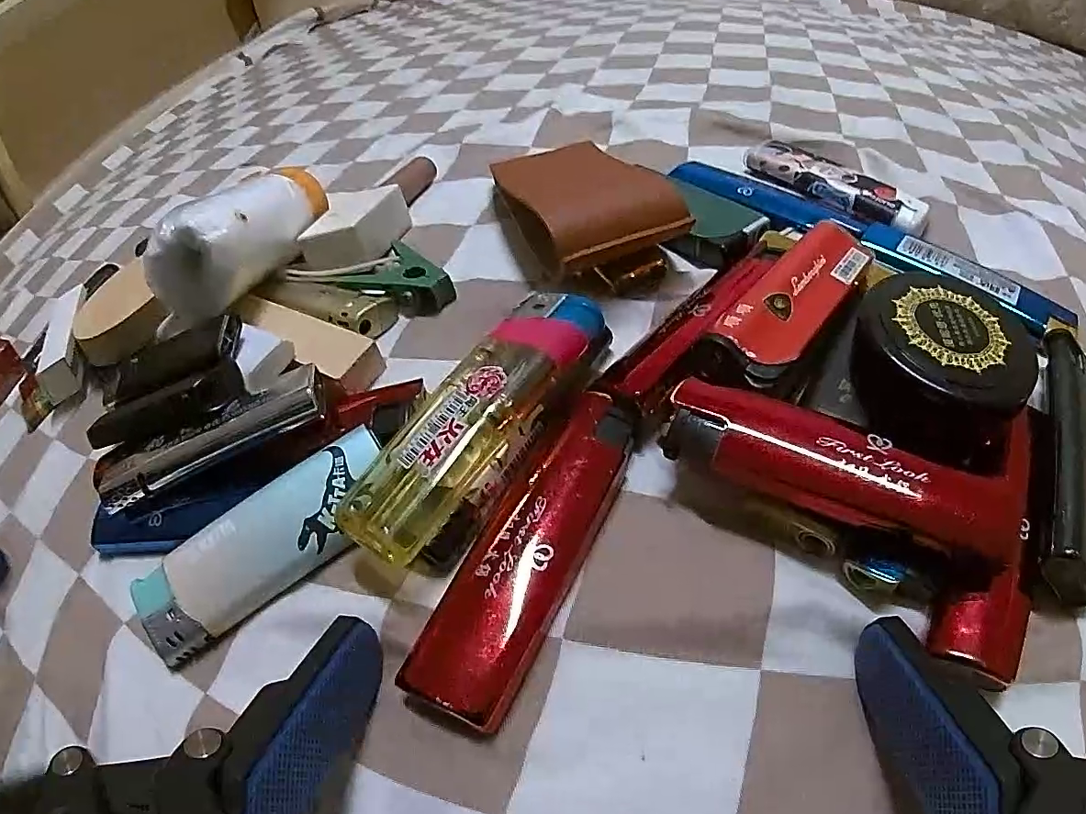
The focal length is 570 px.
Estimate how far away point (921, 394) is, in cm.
11.1
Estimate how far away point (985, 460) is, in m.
0.114
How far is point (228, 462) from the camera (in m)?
0.128
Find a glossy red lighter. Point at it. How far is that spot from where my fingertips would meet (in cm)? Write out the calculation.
Where the fingertips would meet: at (625, 616), depth ≈ 12.9 cm
Glossy red lighter: at (475, 651), depth ≈ 9.9 cm
Forward = object depth − fingertip depth = 9.9 − 12.9 = -3.0 cm
Right of the fingertips ≈ -2.8 cm
Down from the fingertips ≈ -0.1 cm
Total distance = √(forward² + right² + down²) = √((-3.0)² + (-2.8)² + (-0.1)²) = 4.1 cm
